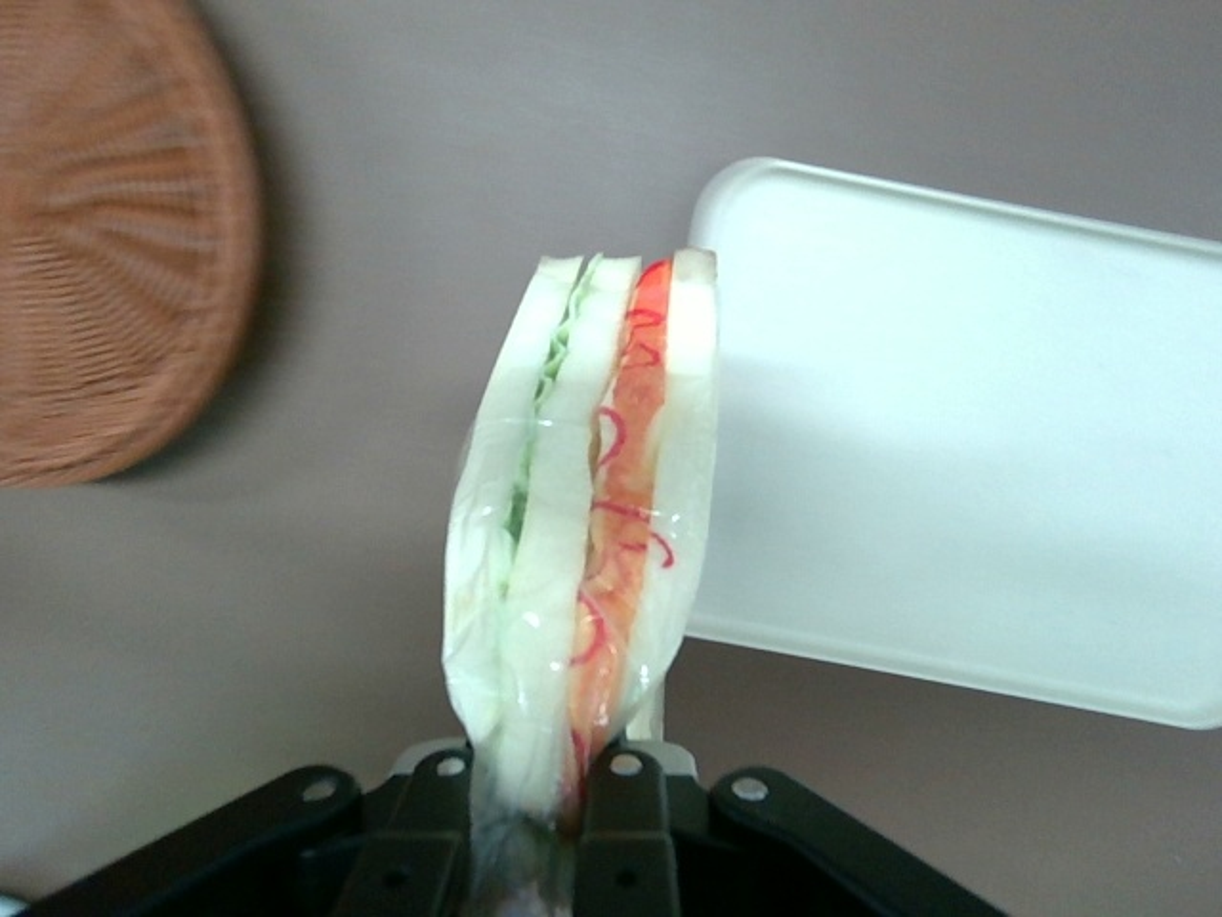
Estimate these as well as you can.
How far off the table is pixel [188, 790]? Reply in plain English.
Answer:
It's 0 mm up.
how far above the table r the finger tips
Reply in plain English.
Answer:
The tips are 261 mm up.
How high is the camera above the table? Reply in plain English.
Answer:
The camera is at 402 mm.
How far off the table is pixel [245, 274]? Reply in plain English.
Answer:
It's 55 mm up.
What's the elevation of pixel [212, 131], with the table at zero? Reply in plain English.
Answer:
It's 58 mm up.
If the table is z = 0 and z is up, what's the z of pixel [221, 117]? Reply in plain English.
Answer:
It's 56 mm up.
